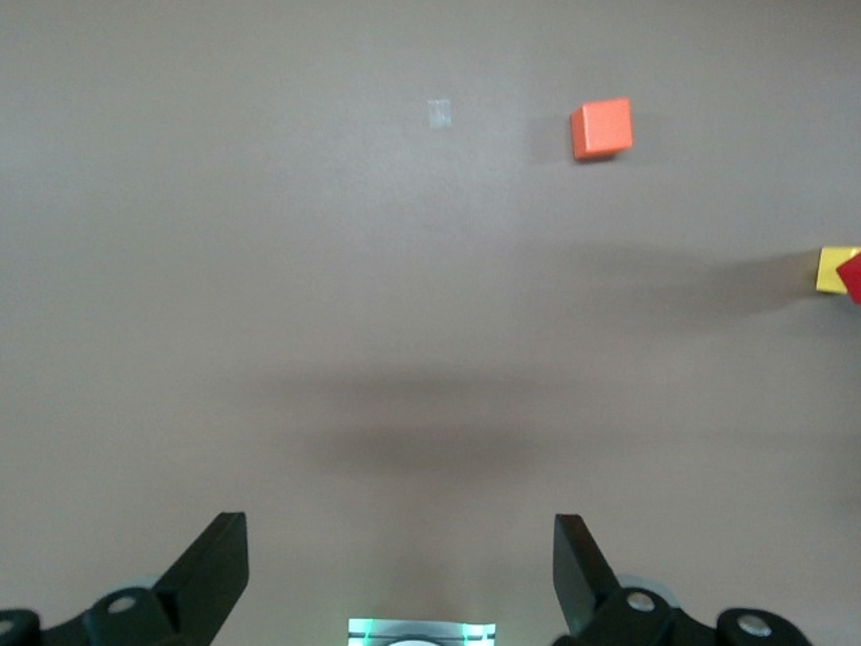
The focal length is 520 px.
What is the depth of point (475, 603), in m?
0.685
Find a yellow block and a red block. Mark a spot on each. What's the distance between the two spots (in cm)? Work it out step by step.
Yellow block: pixel (832, 256), depth ≈ 59.9 cm
Red block: pixel (602, 131), depth ≈ 54.4 cm
Gap in the image plane ≈ 31.1 cm
Depth gap = 59.9 − 54.4 = 5.5 cm
Distance = √(gap in the image plane² + depth gap²) = √(31.1² + 5.5²) = 31.6 cm
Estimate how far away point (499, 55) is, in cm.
57.1
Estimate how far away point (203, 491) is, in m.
0.657
